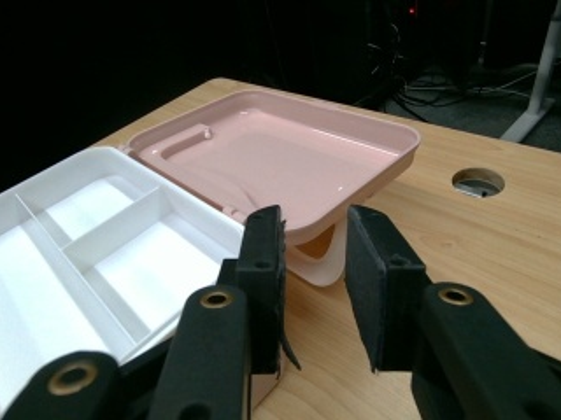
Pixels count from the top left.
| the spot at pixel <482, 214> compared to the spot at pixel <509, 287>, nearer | The spot at pixel <509, 287> |
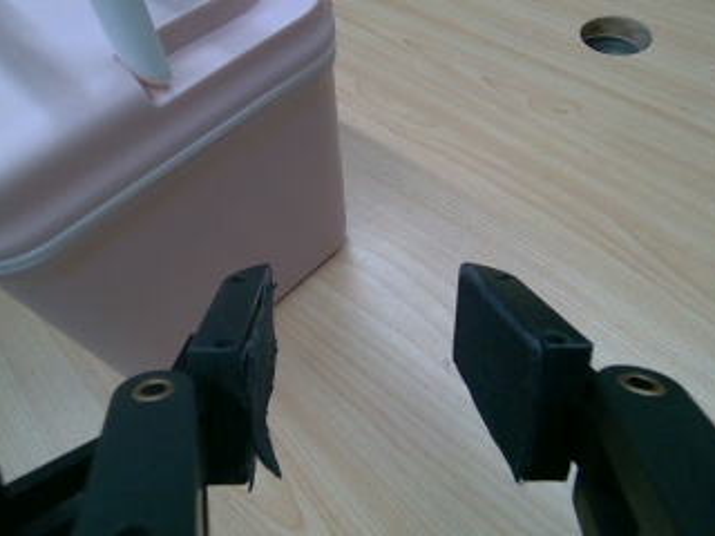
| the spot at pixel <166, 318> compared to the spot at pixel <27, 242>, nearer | The spot at pixel <27, 242> |
